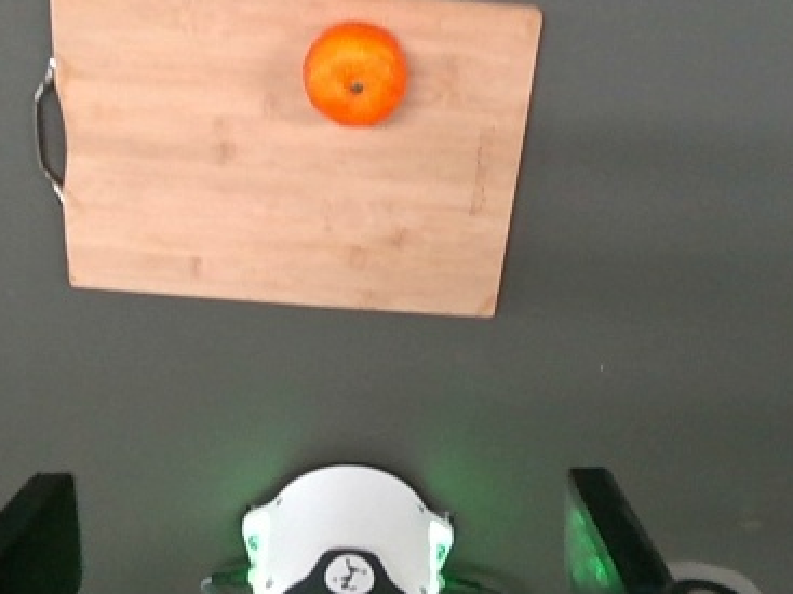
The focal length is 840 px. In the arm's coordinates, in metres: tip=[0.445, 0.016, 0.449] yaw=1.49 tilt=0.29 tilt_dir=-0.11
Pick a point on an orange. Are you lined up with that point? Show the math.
Orange: at (355, 63)
Going straight down, the gripper lands at: (365, 81)
Error right in the picture ≈ -0.006 m
Error up in the picture ≈ 0.011 m
Picture right, in the arm's axes = (cos(yaw), sin(yaw)) = (cos(1.49), sin(1.49)) = (0.081, 0.997)
Picture up, in the arm's axes = (-sin(yaw), cos(yaw)) = (-0.997, 0.081)
Move = error right · picture right + error up · picture up = -0.006 · (0.081, 0.997) + 0.011 · (-0.997, 0.081) = (-0.011, -0.005) m
New position = tip + move = (0.445, 0.016) + (-0.011, -0.005) = (0.434, 0.011) m
Length of the move = √((-0.011)² + (-0.005)²) = 0.012 m
Lined up (within 0.02 m)? 0.012 < 0.02, so yes
